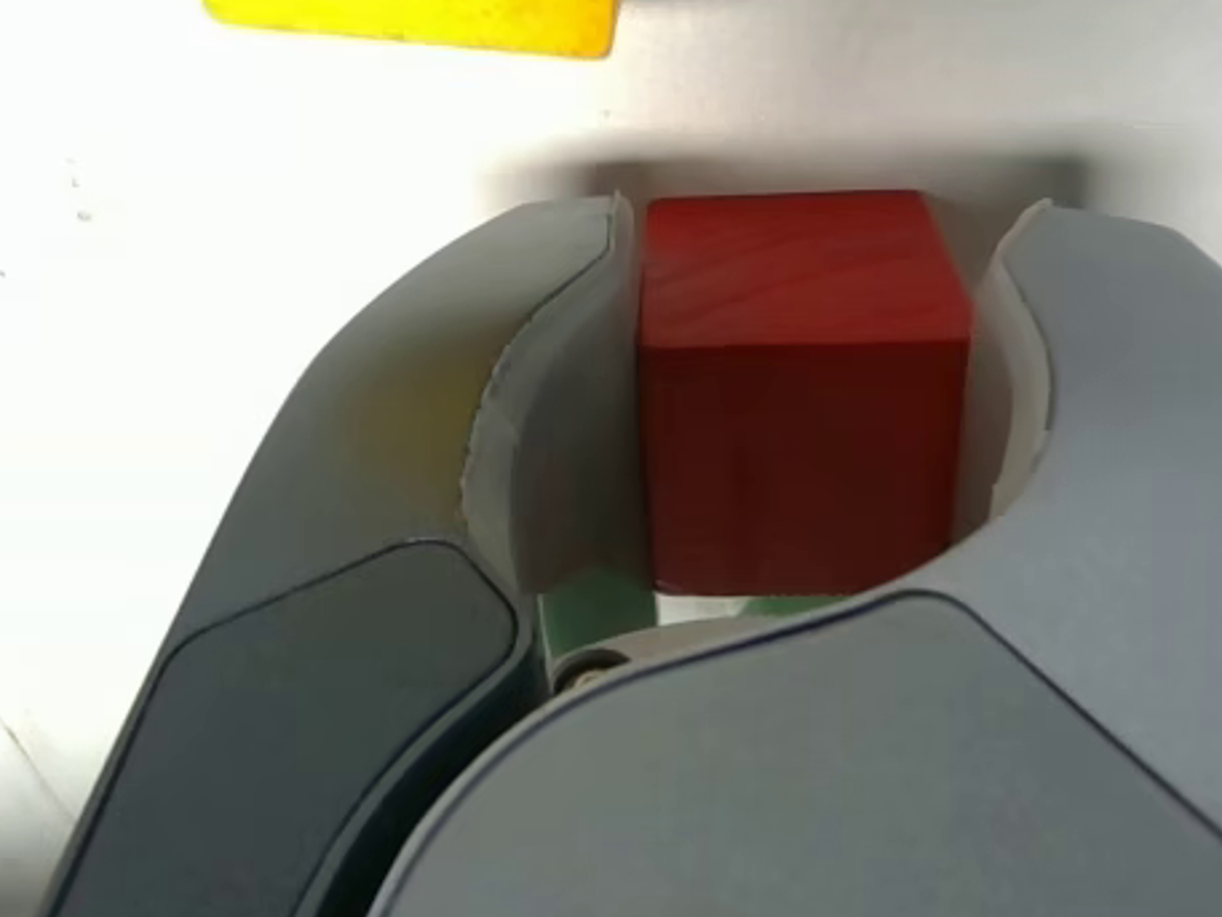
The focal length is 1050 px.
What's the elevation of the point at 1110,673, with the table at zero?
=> It's 9.8 centimeters up.
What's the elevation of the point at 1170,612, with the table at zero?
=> Its height is 9.4 centimeters.
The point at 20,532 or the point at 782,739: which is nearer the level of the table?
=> The point at 20,532 is lower.
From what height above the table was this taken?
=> The camera is at 13.8 centimeters.
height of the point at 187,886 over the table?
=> Its height is 10.8 centimeters.
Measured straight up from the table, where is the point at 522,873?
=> Its height is 10.9 centimeters.
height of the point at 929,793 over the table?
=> Its height is 10.5 centimeters.
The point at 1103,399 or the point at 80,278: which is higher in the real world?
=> The point at 1103,399 is higher.
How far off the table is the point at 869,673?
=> Its height is 9.8 centimeters.
